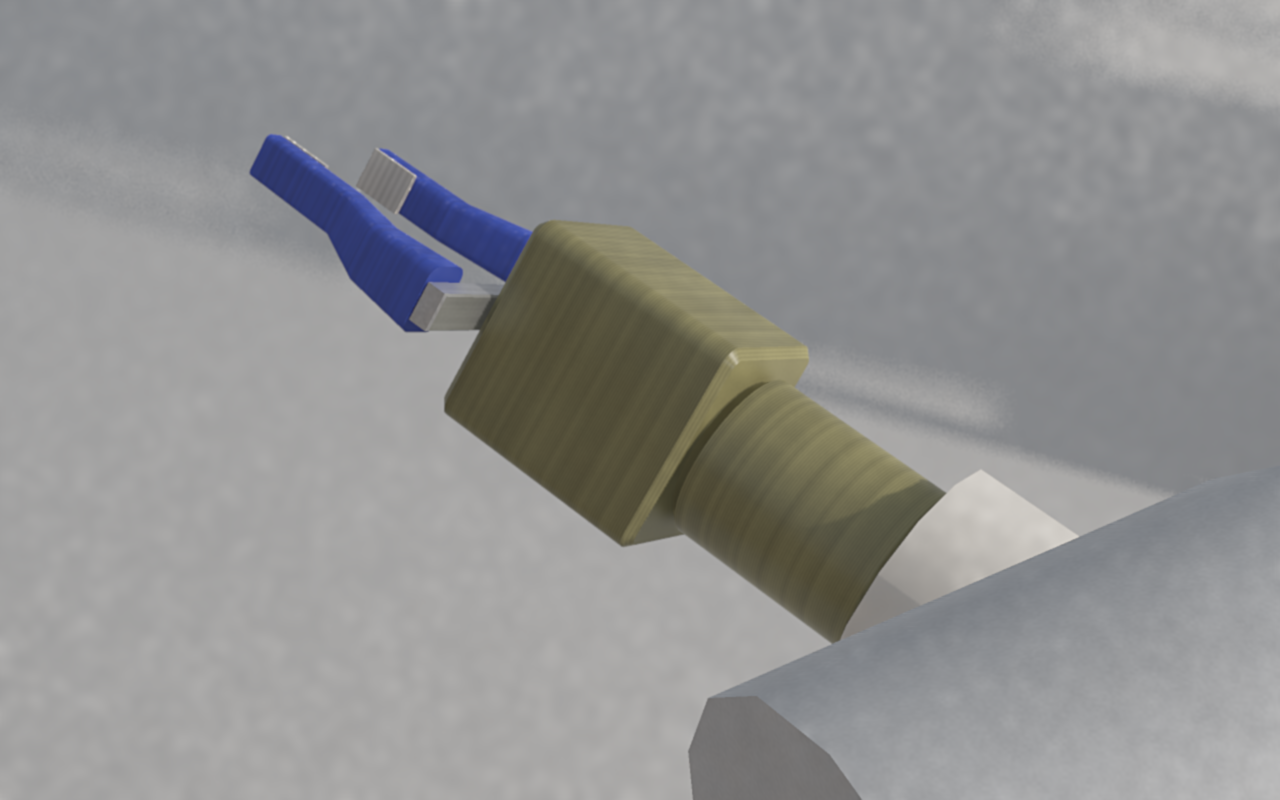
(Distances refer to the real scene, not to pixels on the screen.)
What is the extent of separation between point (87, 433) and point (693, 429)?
1.667 feet

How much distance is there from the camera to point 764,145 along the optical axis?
3.502ft

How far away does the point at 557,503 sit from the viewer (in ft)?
2.93

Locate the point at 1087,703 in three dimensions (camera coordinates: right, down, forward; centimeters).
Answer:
(5.5, 3.7, 25.9)

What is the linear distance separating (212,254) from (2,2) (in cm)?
24.9

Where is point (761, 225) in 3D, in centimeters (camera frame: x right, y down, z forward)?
(5.9, -8.5, 102.3)

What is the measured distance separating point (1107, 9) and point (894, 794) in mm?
972

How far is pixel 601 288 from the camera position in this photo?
484 mm

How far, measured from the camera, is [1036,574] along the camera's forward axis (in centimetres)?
28.4

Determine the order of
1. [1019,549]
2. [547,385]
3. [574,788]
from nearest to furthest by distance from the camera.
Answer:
[1019,549], [547,385], [574,788]

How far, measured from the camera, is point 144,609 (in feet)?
2.78

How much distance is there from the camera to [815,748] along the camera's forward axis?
0.842 feet

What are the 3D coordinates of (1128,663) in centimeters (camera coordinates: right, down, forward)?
(6.1, 3.3, 26.4)

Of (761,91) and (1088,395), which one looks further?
(761,91)

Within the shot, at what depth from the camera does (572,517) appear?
2.912 ft

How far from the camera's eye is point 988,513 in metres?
0.46

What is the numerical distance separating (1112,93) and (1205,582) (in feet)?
2.85

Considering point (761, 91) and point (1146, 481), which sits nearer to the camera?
point (1146, 481)

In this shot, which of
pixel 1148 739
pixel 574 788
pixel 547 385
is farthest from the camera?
pixel 574 788

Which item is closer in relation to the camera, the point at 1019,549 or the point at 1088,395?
the point at 1019,549

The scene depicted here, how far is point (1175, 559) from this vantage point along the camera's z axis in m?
0.28

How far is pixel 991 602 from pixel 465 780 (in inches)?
21.23
